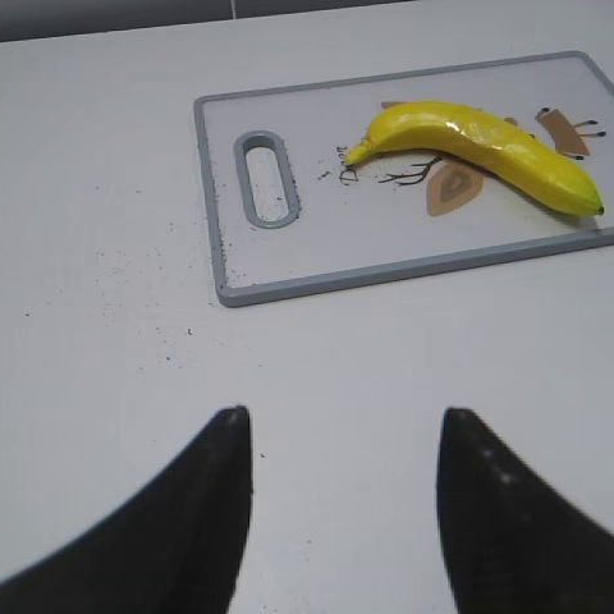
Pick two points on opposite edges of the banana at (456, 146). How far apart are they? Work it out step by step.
Real size ≈ 16.1 cm
Opposite edges: (369, 127), (589, 175)
Size in the image = √((589 - 369)² + (175 - 127)²) = 225 px
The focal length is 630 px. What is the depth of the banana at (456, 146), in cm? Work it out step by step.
Depth = focal length · real size / size in the image = 630 · 16.1 / 225 = 45.1 cm
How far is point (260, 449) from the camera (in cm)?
35.3
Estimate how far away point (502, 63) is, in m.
0.572
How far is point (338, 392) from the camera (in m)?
0.374
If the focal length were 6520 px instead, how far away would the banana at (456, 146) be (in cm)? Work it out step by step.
Depth = focal length · real size / size in the image = 6520 · 16.1 / 225 = 466.5 cm
